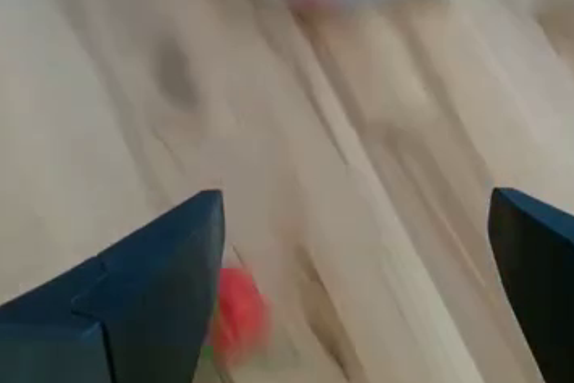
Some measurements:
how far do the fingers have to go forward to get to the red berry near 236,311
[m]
Close to 0.064 metres.
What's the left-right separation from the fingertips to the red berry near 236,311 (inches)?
It comes to 1.5 inches to the left.
